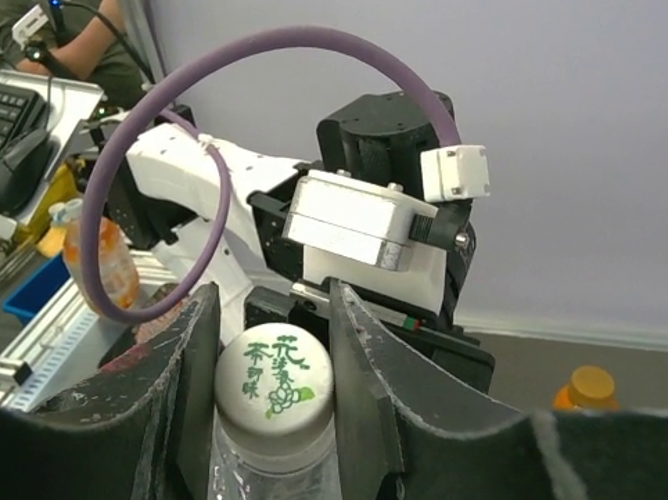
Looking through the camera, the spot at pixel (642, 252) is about 73 centimetres away.
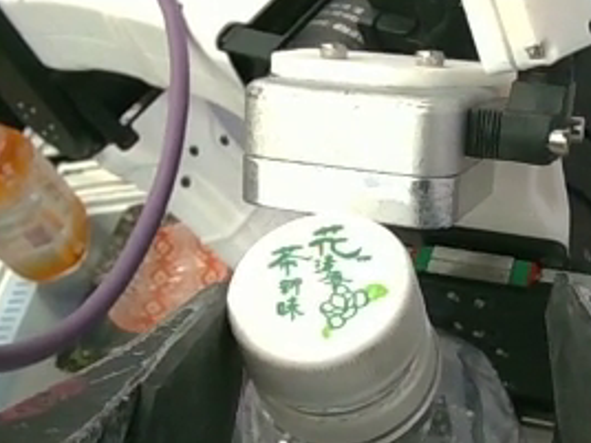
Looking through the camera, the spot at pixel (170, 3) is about 36 centimetres away.
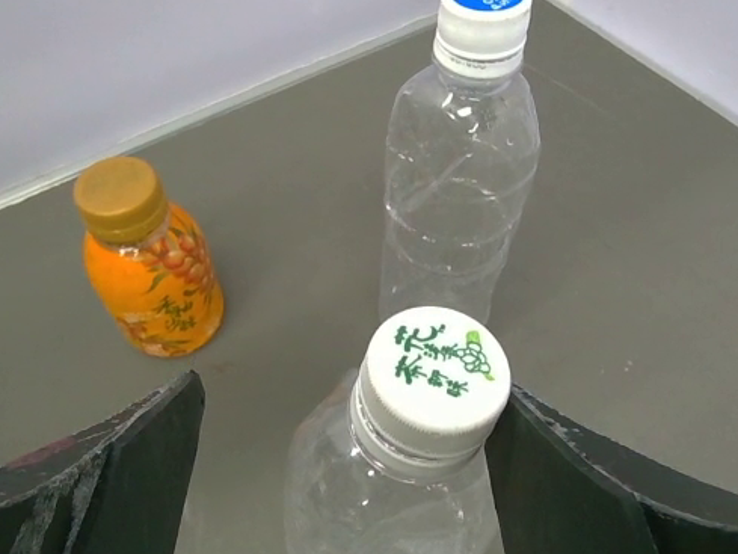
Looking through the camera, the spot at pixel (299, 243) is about 41 centimetres away.
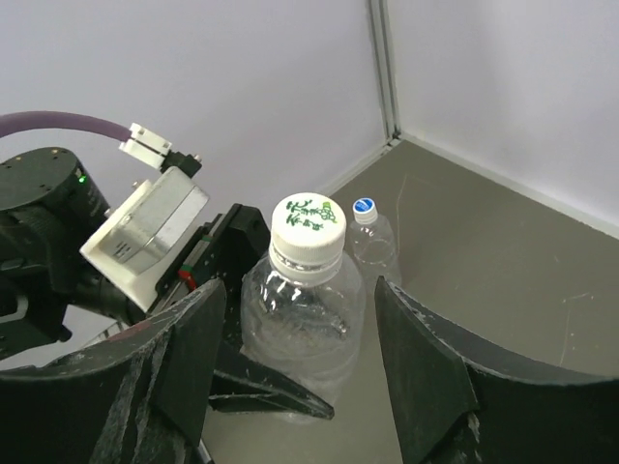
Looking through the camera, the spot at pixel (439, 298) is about 63 centimetres away.
